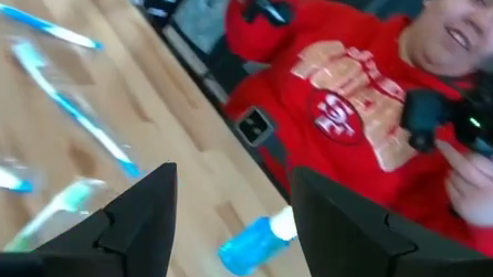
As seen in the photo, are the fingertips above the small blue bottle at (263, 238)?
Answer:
yes
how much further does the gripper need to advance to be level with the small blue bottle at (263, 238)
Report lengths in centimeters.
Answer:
approx. 17 centimeters
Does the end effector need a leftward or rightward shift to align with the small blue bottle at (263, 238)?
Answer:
right
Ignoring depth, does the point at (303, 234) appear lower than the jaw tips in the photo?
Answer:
yes
